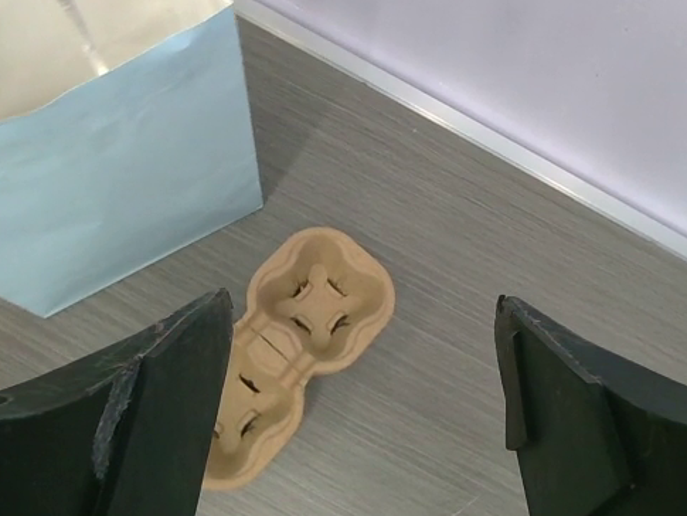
- lateral correction for the bag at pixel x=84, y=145: Left: 15 cm
- remaining stroke from the jaw tips to the bag: 15 cm
